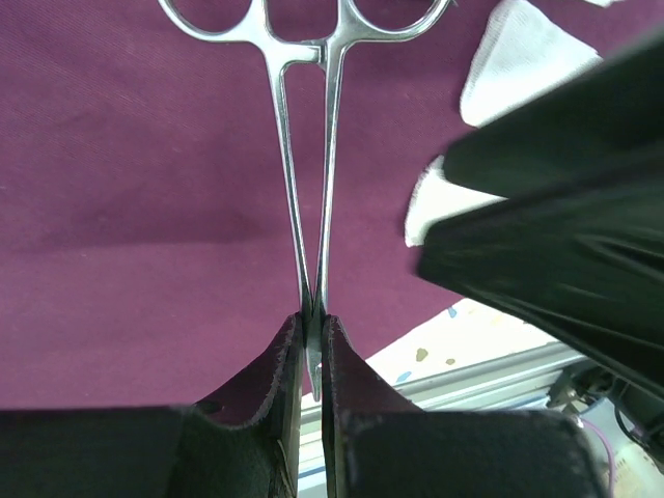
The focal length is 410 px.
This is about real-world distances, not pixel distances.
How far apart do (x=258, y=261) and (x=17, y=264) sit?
92mm

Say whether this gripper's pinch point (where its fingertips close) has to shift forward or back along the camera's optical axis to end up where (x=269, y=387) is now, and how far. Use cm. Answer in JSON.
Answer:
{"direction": "back", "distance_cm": 6.5}

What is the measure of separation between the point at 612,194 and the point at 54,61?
14.6 centimetres

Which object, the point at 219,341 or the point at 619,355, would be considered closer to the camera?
the point at 619,355

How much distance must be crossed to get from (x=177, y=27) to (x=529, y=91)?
0.149 metres

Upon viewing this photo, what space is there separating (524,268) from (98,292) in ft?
0.536

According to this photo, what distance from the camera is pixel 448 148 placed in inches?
5.11

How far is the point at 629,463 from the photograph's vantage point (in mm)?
625

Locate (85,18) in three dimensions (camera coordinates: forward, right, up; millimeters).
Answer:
(114, -72, 67)

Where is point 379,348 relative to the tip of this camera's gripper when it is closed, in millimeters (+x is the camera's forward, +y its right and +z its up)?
(123, 35, -40)

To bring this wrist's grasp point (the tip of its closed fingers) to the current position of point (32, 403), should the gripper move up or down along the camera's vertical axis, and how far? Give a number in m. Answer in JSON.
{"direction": "down", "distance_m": 0.048}

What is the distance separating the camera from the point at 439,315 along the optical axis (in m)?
0.280

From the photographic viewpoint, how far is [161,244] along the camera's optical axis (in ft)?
0.543

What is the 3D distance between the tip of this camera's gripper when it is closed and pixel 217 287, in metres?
0.065

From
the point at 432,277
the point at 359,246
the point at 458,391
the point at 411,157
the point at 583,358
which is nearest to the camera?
the point at 432,277

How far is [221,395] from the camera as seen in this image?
0.079m

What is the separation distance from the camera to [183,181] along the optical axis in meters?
0.153

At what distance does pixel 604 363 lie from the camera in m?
0.084

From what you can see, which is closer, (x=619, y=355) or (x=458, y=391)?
(x=619, y=355)

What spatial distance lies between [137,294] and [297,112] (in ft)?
0.341

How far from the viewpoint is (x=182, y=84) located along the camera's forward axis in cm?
13.3

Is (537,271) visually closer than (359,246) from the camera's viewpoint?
Yes

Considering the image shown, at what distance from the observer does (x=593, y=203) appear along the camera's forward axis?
7.0cm

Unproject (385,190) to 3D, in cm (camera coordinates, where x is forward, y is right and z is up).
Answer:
(19.1, 2.2, 2.9)

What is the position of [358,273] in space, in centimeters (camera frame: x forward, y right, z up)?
(21.9, 1.1, -1.1)

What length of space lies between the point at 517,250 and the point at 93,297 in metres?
0.165

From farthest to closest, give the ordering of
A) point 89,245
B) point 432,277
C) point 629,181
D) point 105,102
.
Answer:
point 89,245
point 105,102
point 432,277
point 629,181
